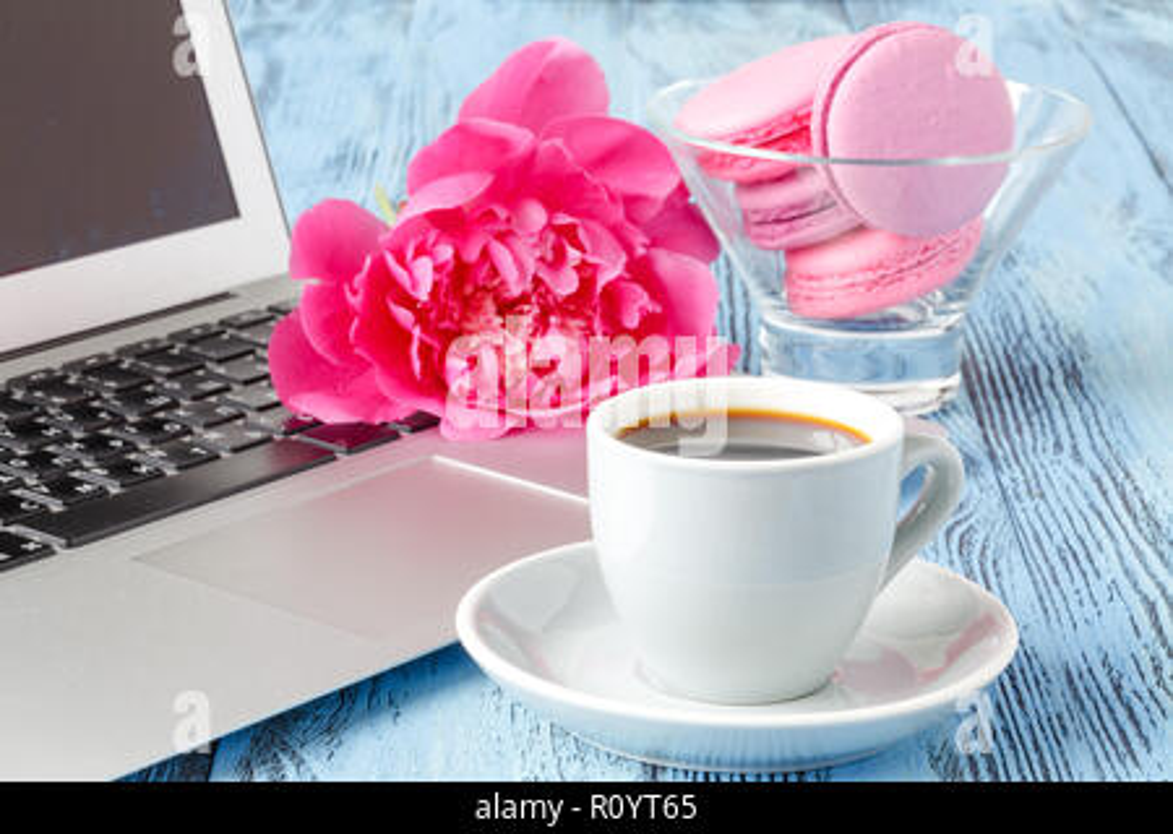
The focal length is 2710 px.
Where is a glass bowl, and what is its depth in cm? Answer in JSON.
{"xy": [900, 329], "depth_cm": 75.2}
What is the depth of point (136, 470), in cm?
66.6
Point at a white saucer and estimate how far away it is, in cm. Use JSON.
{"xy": [639, 720], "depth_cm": 53.1}
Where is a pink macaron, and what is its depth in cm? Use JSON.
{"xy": [911, 126], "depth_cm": 70.2}
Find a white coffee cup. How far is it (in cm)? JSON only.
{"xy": [757, 535], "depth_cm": 54.3}
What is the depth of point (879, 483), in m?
0.551
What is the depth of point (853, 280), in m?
0.730
